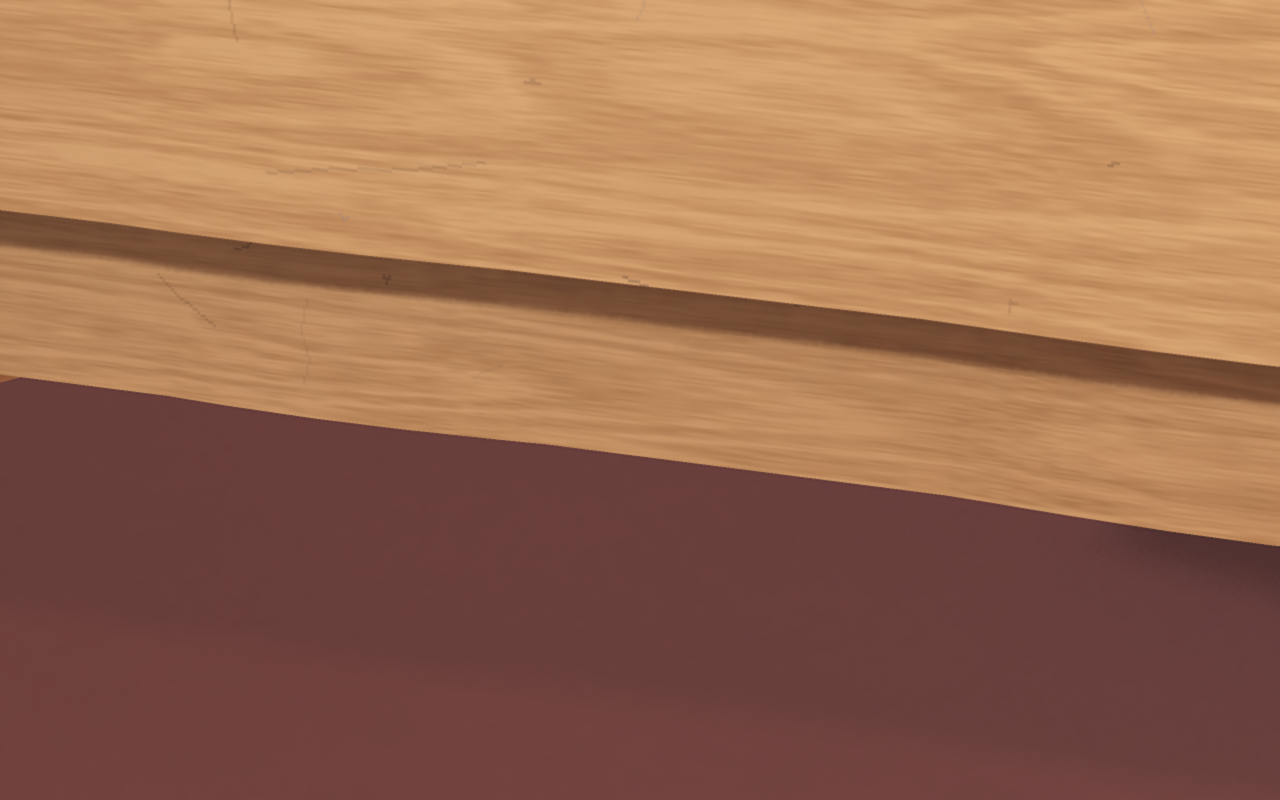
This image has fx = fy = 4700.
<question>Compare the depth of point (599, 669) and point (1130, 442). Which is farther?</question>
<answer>Point (599, 669)</answer>
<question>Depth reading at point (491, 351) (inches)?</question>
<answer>27.8 inches</answer>
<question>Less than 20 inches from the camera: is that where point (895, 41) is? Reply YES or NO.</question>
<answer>NO</answer>
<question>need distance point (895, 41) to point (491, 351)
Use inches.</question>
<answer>3.5 inches</answer>
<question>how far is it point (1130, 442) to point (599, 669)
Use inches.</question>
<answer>10.4 inches</answer>
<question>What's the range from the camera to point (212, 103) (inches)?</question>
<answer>27.1 inches</answer>
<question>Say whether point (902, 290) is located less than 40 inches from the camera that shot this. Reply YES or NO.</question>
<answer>YES</answer>
